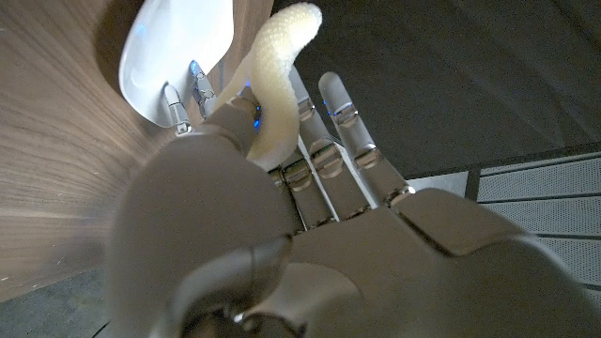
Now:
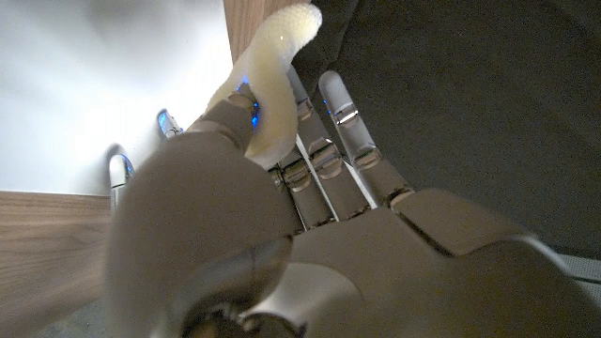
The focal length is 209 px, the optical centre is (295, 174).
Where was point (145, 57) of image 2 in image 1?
[187, 23]
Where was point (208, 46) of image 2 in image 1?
[216, 19]
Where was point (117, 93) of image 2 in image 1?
[172, 46]
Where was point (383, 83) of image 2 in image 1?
[337, 53]
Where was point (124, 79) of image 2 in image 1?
[176, 36]
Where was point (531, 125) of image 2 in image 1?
[436, 73]
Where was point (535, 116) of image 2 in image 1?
[437, 67]
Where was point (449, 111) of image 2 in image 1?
[386, 70]
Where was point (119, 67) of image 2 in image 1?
[176, 27]
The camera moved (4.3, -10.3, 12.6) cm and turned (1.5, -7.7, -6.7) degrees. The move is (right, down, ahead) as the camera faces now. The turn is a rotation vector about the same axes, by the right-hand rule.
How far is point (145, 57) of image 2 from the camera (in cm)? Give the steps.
In image 1: (187, 23)
Lens distortion: small, but non-square pixels can throw off triangulation
Depth ≈ 17.7 cm
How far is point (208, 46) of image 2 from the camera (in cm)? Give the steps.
In image 1: (216, 19)
Lens distortion: small, but non-square pixels can throw off triangulation
Depth ≈ 23.1 cm
